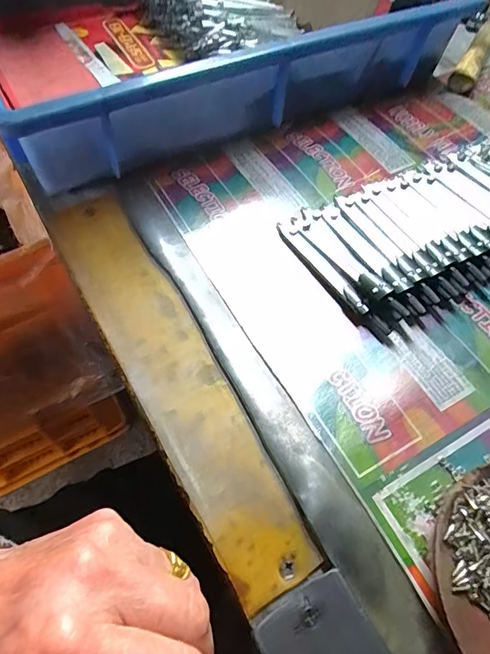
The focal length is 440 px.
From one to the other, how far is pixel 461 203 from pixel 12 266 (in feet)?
1.398

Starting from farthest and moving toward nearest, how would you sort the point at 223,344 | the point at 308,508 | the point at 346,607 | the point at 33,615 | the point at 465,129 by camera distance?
the point at 465,129 → the point at 223,344 → the point at 308,508 → the point at 346,607 → the point at 33,615

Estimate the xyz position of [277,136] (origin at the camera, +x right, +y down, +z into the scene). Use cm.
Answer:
(2.8, -16.8, 38.3)

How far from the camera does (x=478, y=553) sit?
8.33 inches

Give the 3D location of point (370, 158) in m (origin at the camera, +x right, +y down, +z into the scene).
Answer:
(0.107, -0.144, 0.375)

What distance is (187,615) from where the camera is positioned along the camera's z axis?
0.155 meters

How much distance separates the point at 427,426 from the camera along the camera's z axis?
25.9 cm

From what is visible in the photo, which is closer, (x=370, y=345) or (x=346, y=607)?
(x=346, y=607)

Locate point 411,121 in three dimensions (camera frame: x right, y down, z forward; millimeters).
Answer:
(155, -192, 410)

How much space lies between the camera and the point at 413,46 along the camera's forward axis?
38.9cm

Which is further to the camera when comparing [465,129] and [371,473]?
[465,129]

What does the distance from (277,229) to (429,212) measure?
0.370 ft

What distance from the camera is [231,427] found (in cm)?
24.9

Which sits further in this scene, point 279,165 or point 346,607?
point 279,165

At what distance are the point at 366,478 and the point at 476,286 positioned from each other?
163mm

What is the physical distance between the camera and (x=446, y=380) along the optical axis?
10.79 inches

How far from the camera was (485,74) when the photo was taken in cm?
45.5

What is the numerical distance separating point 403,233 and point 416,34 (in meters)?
0.201

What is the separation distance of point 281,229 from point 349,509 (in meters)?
0.195

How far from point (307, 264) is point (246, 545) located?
0.189 meters

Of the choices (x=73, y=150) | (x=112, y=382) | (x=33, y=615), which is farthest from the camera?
(x=112, y=382)

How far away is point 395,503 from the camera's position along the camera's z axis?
0.233 meters

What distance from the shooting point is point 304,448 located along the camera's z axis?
242 millimetres
